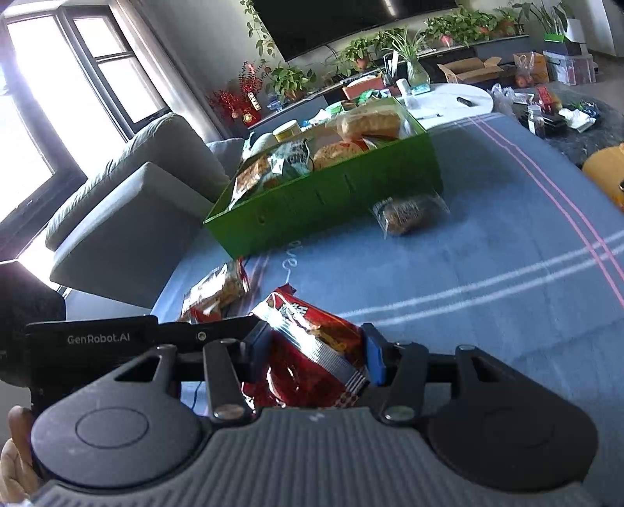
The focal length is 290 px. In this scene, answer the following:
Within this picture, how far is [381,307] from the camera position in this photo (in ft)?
0.703

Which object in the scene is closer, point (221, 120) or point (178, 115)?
point (178, 115)

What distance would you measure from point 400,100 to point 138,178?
0.935 meters

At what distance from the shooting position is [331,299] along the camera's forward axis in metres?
0.245

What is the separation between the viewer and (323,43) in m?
1.876

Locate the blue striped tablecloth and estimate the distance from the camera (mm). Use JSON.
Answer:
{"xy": [488, 250], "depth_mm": 200}

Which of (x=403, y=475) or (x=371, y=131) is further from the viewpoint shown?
(x=371, y=131)

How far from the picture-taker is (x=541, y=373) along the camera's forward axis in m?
0.118

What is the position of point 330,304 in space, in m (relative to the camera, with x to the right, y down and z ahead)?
(0.012, 0.038, 0.242)

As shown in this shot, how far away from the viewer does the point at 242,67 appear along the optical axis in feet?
6.605

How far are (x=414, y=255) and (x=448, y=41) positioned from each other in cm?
243.5

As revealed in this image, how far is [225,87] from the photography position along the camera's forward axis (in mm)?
2120

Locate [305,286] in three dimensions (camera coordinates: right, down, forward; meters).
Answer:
(-0.009, 0.026, 0.273)

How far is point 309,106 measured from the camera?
2.080m

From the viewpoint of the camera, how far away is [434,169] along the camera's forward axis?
0.873 ft

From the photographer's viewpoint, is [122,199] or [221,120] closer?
[122,199]

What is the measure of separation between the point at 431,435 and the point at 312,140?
1.543ft

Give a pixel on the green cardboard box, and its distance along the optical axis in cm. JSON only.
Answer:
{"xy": [324, 207], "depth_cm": 31.0}

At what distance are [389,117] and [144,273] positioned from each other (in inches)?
27.15
